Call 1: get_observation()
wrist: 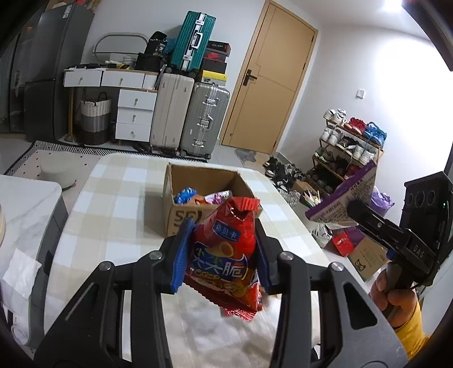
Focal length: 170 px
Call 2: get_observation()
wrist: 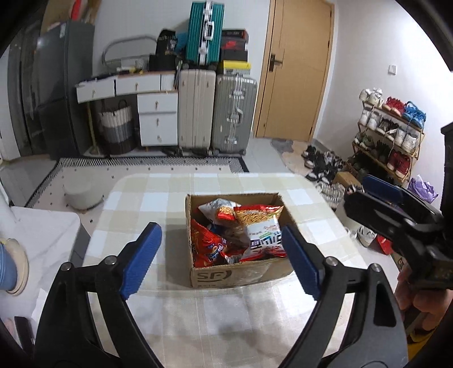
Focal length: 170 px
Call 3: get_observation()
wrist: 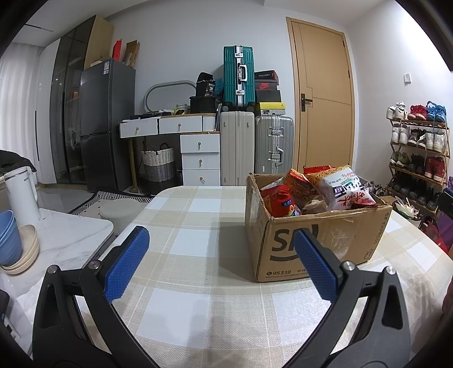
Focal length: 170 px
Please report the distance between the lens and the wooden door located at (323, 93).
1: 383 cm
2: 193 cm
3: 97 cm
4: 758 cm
2
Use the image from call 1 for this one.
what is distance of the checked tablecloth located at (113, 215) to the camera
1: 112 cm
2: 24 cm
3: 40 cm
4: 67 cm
3
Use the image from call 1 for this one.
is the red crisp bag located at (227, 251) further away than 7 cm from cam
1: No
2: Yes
2
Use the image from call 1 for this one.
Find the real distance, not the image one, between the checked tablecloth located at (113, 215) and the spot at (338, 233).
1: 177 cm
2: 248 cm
1
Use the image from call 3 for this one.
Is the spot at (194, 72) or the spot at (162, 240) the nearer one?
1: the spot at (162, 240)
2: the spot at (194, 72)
1
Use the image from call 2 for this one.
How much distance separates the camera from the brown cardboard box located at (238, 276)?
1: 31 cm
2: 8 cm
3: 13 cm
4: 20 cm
1
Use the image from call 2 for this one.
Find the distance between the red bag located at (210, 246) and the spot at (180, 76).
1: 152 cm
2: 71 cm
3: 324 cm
1
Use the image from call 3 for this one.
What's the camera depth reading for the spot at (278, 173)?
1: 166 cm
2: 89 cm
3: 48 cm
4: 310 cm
1
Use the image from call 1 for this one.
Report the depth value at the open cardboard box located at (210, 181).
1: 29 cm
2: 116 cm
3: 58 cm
3
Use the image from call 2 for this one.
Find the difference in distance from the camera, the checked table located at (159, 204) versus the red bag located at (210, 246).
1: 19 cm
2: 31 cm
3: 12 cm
1
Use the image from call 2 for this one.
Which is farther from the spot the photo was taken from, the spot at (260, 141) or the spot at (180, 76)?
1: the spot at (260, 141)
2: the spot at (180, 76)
1
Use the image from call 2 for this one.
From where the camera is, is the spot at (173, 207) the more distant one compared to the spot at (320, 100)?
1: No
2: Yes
1
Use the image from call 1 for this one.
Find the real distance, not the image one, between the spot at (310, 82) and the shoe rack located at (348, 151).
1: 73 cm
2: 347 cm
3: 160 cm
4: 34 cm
3
